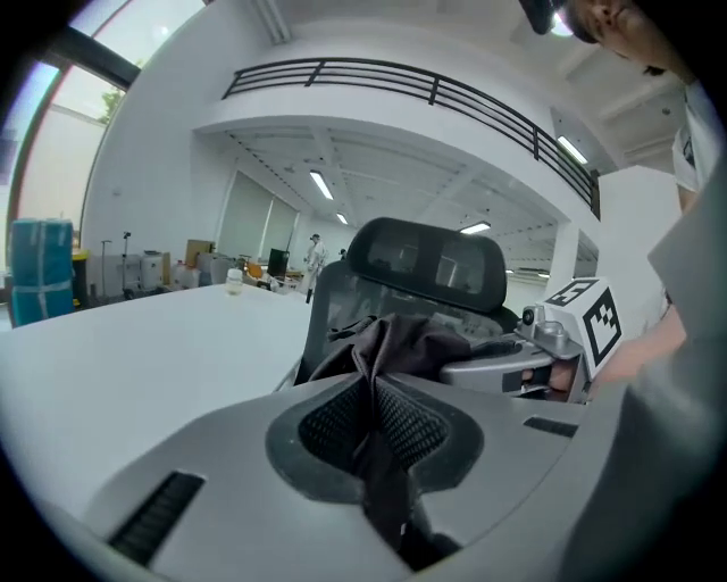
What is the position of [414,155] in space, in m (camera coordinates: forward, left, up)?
(1.843, -0.658, 1.764)

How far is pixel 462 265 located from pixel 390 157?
8.177 feet

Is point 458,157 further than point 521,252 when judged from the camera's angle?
No

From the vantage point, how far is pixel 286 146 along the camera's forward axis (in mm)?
2149

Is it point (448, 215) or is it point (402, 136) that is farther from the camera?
point (448, 215)

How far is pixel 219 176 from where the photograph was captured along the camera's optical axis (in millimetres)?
2099

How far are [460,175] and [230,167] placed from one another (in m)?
3.74

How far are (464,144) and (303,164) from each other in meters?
2.76

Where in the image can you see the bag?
[392, 347]

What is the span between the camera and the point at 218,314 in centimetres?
45.0

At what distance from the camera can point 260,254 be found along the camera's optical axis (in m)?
4.11

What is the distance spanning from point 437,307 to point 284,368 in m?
0.37

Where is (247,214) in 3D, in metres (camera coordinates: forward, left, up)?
(3.158, 2.542, 1.676)

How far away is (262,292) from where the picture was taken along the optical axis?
2.649 ft

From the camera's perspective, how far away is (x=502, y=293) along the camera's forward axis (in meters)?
0.27

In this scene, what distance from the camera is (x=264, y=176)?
3146 mm

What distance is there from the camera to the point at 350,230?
491.9cm

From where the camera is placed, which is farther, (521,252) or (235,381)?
(521,252)
